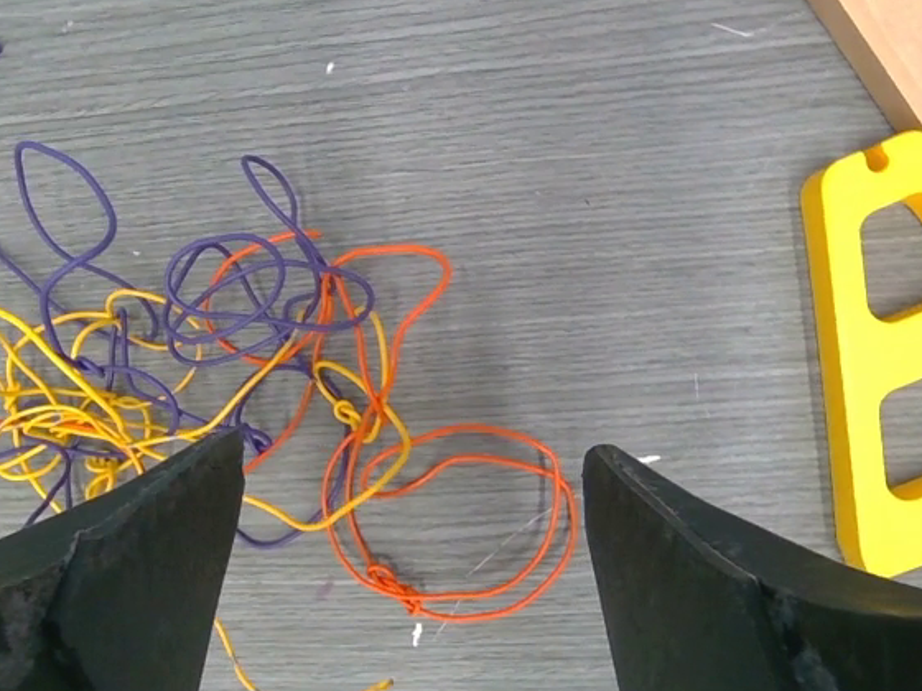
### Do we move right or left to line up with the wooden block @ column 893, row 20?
Right

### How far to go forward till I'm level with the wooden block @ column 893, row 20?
5.3 inches

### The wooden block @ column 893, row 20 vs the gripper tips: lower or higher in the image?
Higher

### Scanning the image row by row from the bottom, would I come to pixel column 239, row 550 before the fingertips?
Yes

